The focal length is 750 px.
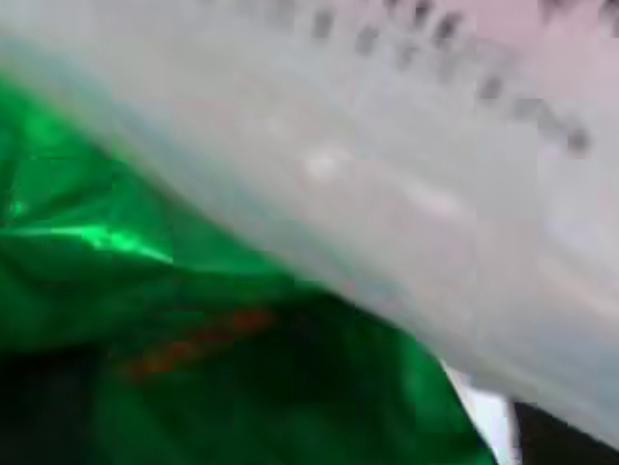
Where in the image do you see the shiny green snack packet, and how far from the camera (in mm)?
(101, 270), 70 mm

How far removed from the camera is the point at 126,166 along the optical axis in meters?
0.075

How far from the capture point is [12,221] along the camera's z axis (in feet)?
0.210

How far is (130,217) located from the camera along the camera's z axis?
0.070 meters

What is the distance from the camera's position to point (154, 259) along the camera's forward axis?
0.070 m

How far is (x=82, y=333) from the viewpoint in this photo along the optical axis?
7.8 centimetres

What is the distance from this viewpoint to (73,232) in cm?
6.7
